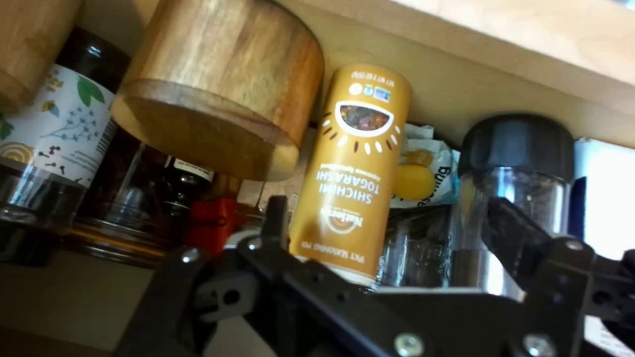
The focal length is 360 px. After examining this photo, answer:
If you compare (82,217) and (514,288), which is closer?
(514,288)

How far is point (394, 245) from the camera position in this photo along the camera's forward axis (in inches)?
13.35

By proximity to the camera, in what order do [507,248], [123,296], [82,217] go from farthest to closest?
[123,296] → [82,217] → [507,248]

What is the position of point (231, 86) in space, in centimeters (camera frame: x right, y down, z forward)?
(-3.8, -4.0, 15.6)

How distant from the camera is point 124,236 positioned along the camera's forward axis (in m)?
0.283

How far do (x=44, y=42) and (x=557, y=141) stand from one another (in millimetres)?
276

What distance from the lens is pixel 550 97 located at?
18.4 cm

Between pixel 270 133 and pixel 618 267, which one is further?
pixel 270 133

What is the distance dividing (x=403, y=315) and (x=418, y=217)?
0.258 meters

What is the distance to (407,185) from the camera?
274 millimetres

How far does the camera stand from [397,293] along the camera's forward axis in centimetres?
9.6

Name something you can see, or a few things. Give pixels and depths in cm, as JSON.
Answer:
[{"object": "striped wooden cylinder", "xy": [223, 74], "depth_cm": 15.6}, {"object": "golden-brown cylindrical bottle", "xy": [352, 164], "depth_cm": 18.2}]

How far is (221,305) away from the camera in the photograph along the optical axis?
0.114m

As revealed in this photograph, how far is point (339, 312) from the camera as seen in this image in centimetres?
7.9

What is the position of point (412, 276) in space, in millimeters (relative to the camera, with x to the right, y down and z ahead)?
(81, 86, 320)

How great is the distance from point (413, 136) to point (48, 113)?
23.3 centimetres

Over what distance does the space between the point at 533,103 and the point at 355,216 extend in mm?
113

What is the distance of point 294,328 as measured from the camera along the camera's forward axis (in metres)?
0.099
